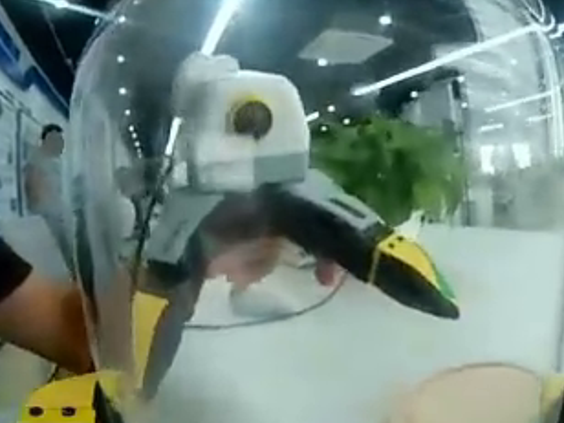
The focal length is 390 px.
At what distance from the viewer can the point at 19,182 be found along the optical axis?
2.956 metres

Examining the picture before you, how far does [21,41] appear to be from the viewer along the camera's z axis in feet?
9.285

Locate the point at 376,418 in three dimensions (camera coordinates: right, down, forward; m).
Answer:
(0.072, 0.172, 0.278)

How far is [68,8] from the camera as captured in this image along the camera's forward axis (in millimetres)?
2845

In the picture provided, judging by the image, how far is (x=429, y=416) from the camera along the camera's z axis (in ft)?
0.794

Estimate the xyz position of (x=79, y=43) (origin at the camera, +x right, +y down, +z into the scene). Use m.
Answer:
(-2.266, -1.769, 3.508)

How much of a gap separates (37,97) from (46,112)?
365mm

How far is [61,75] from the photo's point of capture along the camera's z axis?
387.5cm

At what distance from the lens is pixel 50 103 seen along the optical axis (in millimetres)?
3975

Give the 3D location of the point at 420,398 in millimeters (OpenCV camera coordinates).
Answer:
(106, 152, 270)

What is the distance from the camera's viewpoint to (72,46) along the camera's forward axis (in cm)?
353.9

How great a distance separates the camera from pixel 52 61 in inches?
139.90

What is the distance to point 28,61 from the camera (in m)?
3.095
